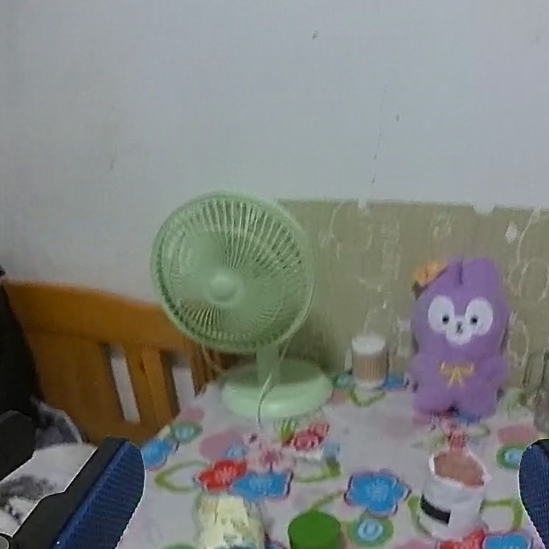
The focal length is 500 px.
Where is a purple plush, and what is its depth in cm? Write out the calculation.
Position in the image: (461, 309)
Edges: (455, 410), (463, 259)
Apparent span = √((463 − 455)² + (410 − 259)²) = 151 px
True span ≈ 21.8 cm
Depth = focal length × true span / apparent span = 500 × 21.8 / 151 = 72.2 cm
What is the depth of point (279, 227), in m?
0.581
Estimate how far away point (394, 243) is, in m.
0.747
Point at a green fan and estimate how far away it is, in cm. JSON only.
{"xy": [234, 273], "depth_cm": 59.0}
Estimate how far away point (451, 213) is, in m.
0.707
